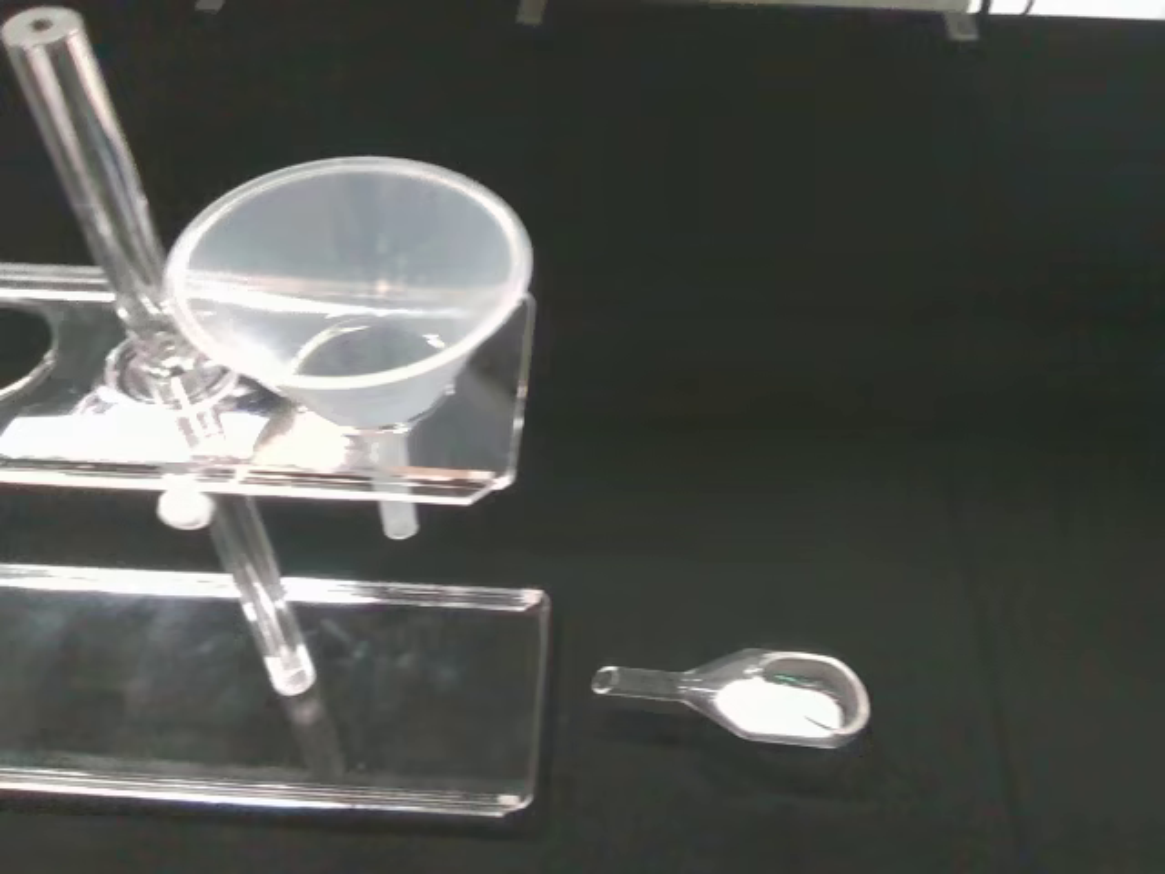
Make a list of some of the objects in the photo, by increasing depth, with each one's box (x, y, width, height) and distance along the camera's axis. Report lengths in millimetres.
clear glass tube: [2, 7, 167, 330], 243 mm
clear plastic funnel: [166, 157, 366, 271], 323 mm
clear glass tube: [209, 495, 108, 201], 367 mm
clear plastic scoop: [592, 648, 278, 100], 441 mm

